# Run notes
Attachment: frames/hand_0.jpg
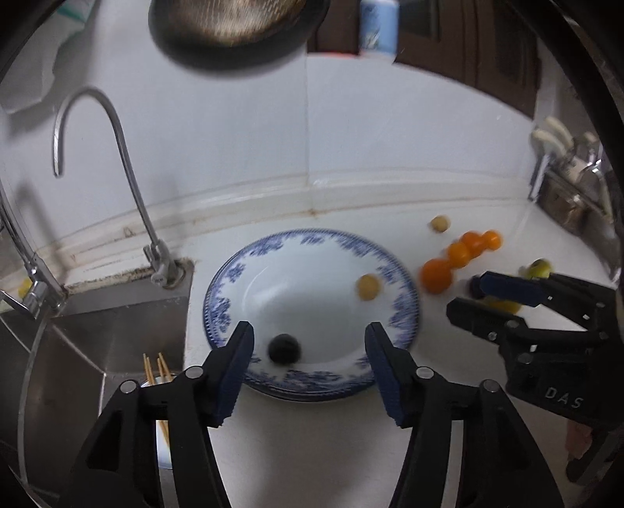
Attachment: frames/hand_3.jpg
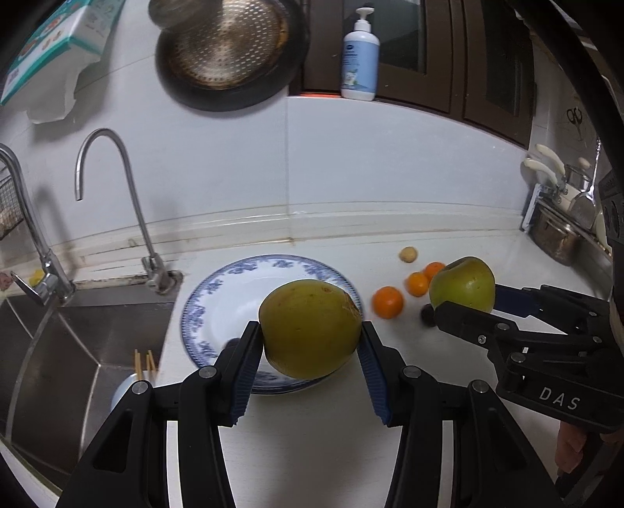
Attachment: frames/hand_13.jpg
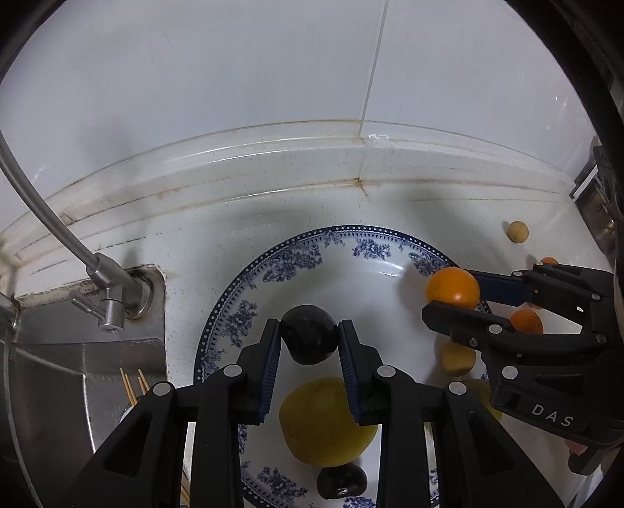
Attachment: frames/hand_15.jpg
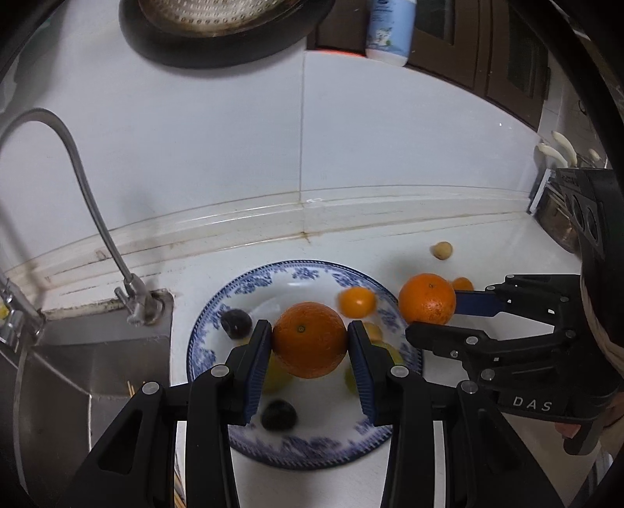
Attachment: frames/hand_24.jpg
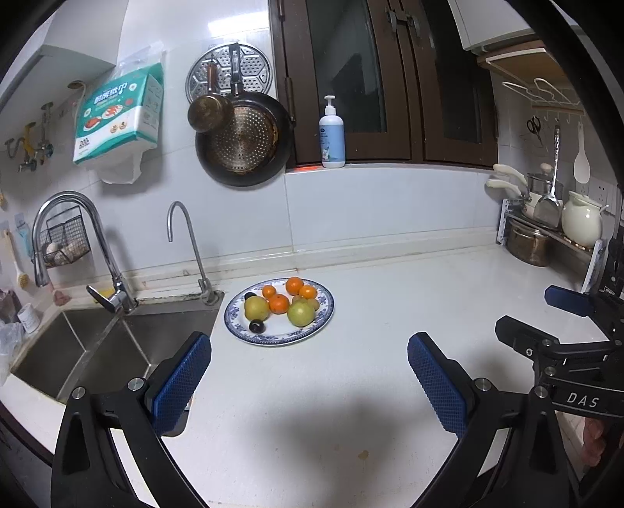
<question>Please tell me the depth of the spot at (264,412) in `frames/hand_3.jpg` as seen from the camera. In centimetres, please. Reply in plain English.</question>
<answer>From where the picture was taken, the spot at (264,412) in `frames/hand_3.jpg` is about 18.5cm away.</answer>
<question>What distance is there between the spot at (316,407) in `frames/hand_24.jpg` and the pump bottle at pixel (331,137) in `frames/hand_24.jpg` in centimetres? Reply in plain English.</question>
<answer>The estimated distance from the pump bottle at pixel (331,137) in `frames/hand_24.jpg` to the spot at (316,407) in `frames/hand_24.jpg` is 54.0cm.</answer>
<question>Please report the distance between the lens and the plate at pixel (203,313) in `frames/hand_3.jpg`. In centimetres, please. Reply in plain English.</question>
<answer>From the look of it, the plate at pixel (203,313) in `frames/hand_3.jpg` is 27.0cm from the camera.</answer>
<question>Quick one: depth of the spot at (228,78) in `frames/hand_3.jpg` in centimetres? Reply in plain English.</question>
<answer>The spot at (228,78) in `frames/hand_3.jpg` has a depth from the camera of 22.9cm.</answer>
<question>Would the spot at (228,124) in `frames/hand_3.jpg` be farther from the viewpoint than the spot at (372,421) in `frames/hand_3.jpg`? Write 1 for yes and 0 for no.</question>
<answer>1</answer>
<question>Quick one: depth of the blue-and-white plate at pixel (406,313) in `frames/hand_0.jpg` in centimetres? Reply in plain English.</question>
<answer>The z-distance from the camera to the blue-and-white plate at pixel (406,313) in `frames/hand_0.jpg` is 21.6cm.</answer>
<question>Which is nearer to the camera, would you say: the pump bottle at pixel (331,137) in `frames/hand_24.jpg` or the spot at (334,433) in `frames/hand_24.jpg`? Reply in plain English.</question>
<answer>Looking at the pump bottle at pixel (331,137) in `frames/hand_24.jpg` and the spot at (334,433) in `frames/hand_24.jpg`, the camera sits closer to the spot at (334,433) in `frames/hand_24.jpg`.</answer>
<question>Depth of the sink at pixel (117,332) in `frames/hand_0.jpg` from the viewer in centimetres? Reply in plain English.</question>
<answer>The distance between the lens and the sink at pixel (117,332) in `frames/hand_0.jpg` is 22.7cm.</answer>
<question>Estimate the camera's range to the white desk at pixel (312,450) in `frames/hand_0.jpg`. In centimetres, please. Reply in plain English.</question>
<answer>The white desk at pixel (312,450) in `frames/hand_0.jpg` has a depth from the camera of 13.7cm.</answer>
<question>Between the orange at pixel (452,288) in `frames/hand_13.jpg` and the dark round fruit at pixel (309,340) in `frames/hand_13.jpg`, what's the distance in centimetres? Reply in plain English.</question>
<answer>distance from the orange at pixel (452,288) in `frames/hand_13.jpg` to the dark round fruit at pixel (309,340) in `frames/hand_13.jpg` is roughly 8.4cm</answer>
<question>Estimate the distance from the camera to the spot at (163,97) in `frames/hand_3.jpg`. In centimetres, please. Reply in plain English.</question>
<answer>The depth of the spot at (163,97) in `frames/hand_3.jpg` is 24.5cm.</answer>
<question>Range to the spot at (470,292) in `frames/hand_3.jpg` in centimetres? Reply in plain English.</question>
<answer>The spot at (470,292) in `frames/hand_3.jpg` appears at a camera distance of 12.0cm.</answer>
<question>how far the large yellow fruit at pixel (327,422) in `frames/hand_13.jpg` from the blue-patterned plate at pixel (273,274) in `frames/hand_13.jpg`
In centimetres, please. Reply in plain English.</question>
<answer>Between the large yellow fruit at pixel (327,422) in `frames/hand_13.jpg` and the blue-patterned plate at pixel (273,274) in `frames/hand_13.jpg`, the distance is 9.9cm.</answer>
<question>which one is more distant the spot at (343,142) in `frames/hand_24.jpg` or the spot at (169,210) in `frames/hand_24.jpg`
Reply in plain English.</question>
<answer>Comparing the spot at (169,210) in `frames/hand_24.jpg` and the spot at (343,142) in `frames/hand_24.jpg`, the more distant object is the spot at (343,142) in `frames/hand_24.jpg`.</answer>
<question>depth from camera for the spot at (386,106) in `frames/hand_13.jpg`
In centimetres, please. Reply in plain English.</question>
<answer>In camera coordinates, the spot at (386,106) in `frames/hand_13.jpg` has a depth of 16.6cm.</answer>
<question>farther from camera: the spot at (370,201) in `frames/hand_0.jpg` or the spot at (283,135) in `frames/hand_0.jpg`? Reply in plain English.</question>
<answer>Of the spot at (370,201) in `frames/hand_0.jpg` and the spot at (283,135) in `frames/hand_0.jpg`, the one with the larger depth is the spot at (370,201) in `frames/hand_0.jpg`.</answer>
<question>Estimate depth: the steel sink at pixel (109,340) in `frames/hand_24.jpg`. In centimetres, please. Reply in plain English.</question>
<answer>The distance between the lens and the steel sink at pixel (109,340) in `frames/hand_24.jpg` is 41.4cm.</answer>
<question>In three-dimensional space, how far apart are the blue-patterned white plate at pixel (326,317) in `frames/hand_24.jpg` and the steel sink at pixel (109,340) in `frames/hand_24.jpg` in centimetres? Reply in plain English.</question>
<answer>The segment joining the blue-patterned white plate at pixel (326,317) in `frames/hand_24.jpg` and the steel sink at pixel (109,340) in `frames/hand_24.jpg` has a length of 52.8cm.</answer>
